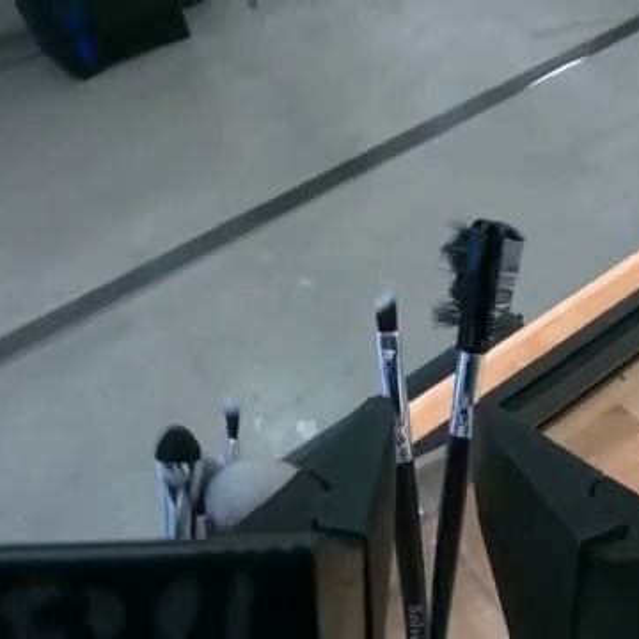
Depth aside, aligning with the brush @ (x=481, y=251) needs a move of 1.0 cm right and 2.8 cm up.
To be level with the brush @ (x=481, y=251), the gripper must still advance 2.5 cm.
